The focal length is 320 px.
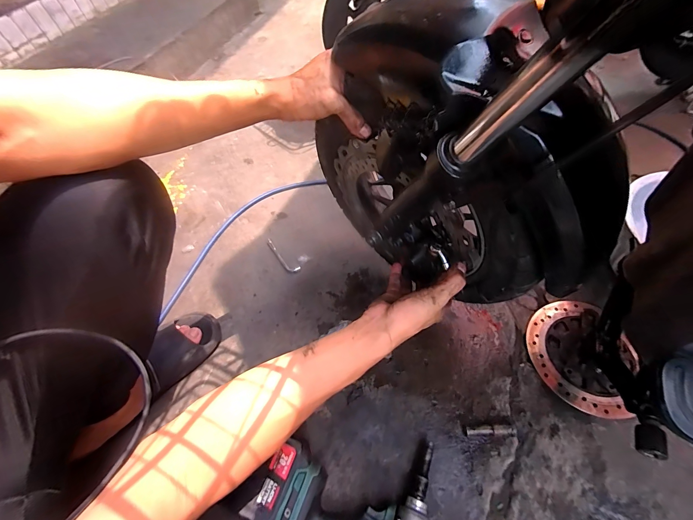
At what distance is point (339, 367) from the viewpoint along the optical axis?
0.349m

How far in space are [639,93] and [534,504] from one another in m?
1.244

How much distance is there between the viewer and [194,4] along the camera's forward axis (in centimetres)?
126.6

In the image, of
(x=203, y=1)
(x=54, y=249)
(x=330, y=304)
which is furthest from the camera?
(x=203, y=1)

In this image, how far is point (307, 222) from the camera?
793mm

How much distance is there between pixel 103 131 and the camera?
0.281 m

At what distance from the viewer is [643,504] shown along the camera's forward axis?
18.43 inches

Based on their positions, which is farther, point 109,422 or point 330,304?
point 330,304

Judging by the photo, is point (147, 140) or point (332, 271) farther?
point (332, 271)

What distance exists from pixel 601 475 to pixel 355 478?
37.9 centimetres

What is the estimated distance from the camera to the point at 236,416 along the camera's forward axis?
0.319 meters

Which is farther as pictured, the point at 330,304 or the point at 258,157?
the point at 258,157

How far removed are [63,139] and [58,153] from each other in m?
0.012

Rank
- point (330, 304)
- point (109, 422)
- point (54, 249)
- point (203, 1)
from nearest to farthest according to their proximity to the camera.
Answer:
point (54, 249), point (109, 422), point (330, 304), point (203, 1)

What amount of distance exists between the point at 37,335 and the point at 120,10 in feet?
4.859

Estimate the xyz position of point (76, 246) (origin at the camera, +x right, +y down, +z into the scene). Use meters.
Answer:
(-0.253, -0.012, 0.299)

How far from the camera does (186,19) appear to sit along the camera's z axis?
3.964 ft

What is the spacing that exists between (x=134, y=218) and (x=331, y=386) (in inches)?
10.49

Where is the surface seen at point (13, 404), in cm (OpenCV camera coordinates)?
(-31.4, 13.7, 30.1)

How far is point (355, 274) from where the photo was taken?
2.303ft

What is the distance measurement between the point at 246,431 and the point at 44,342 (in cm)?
21.2

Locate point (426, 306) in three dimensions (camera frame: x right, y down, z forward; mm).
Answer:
(92, 54, 368)

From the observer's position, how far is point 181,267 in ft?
2.382
